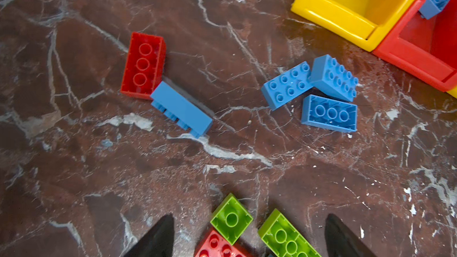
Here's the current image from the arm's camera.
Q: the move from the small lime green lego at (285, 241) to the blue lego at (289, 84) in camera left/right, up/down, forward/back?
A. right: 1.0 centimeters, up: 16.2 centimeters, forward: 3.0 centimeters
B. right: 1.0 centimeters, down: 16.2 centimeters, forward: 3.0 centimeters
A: A
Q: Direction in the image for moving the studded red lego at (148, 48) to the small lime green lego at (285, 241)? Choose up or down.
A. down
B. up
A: A
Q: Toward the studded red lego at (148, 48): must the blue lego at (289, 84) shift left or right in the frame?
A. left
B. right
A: A
